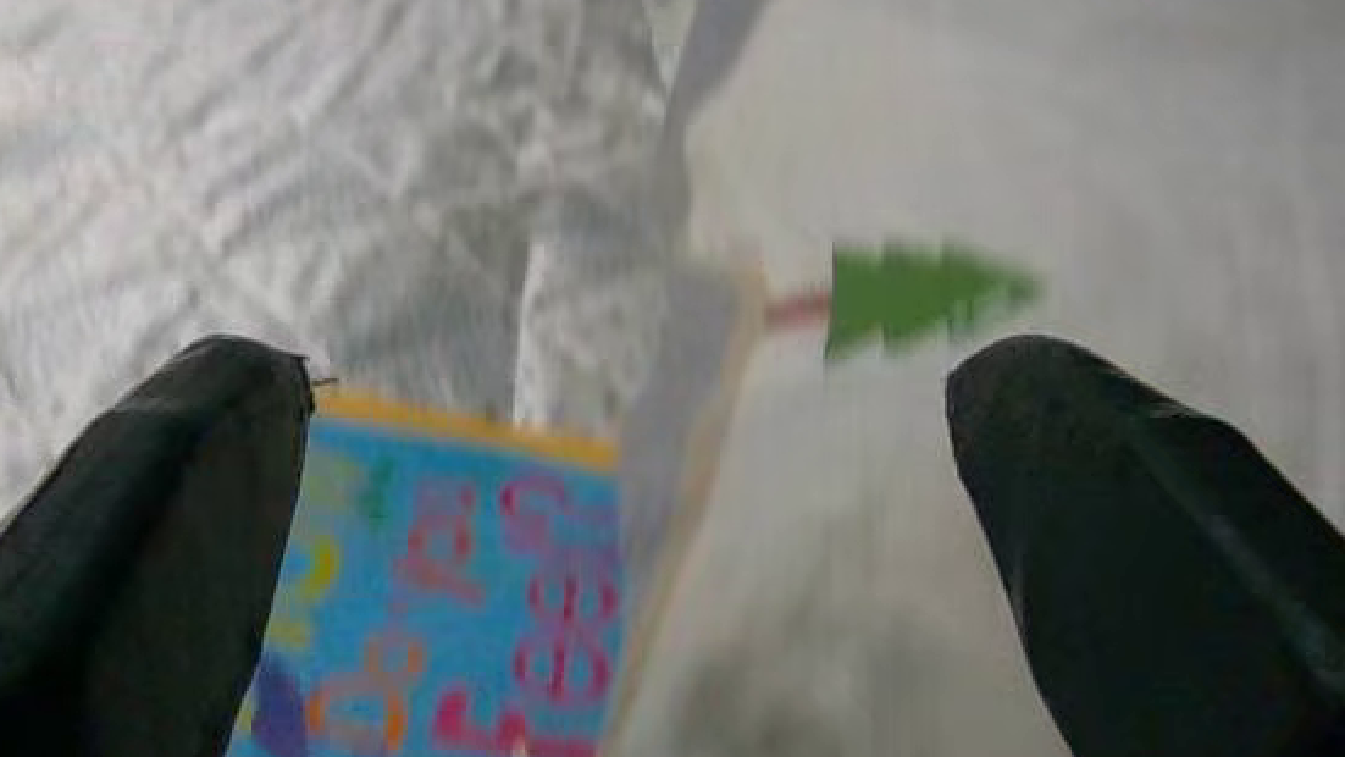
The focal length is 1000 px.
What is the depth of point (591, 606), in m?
0.301
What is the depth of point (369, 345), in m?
0.406
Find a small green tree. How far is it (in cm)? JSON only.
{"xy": [901, 294], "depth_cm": 22.2}
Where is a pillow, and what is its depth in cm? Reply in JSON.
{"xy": [1048, 62], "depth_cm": 26.7}
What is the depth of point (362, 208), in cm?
49.2
